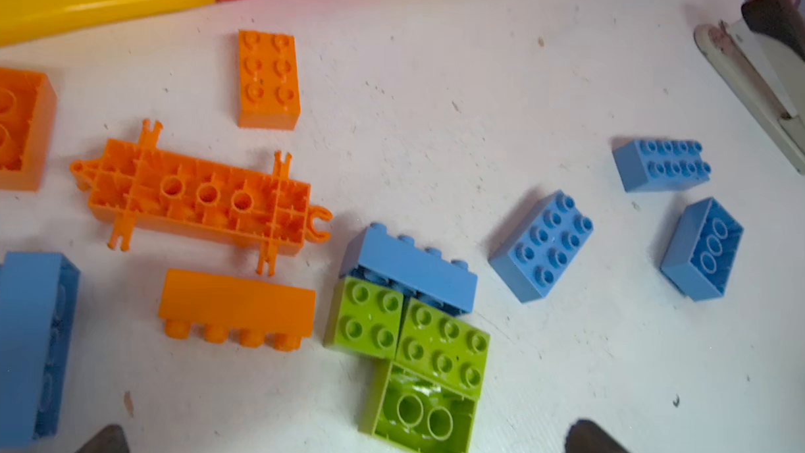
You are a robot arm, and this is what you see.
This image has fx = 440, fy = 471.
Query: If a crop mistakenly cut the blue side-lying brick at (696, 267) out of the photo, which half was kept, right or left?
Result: Left
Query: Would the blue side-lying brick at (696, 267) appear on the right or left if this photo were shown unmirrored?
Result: Right
